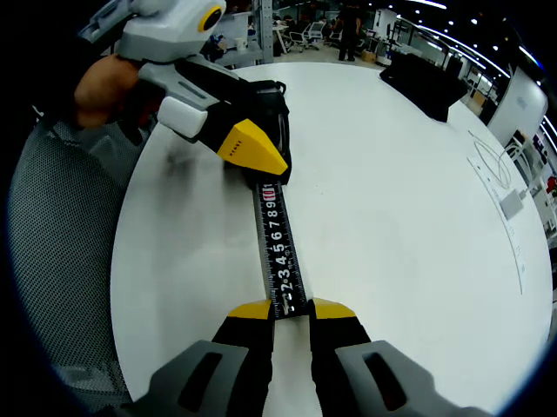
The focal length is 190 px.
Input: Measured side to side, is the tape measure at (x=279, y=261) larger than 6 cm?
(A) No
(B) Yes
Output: A
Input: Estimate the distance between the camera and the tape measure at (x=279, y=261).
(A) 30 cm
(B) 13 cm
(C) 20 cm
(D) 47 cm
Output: B
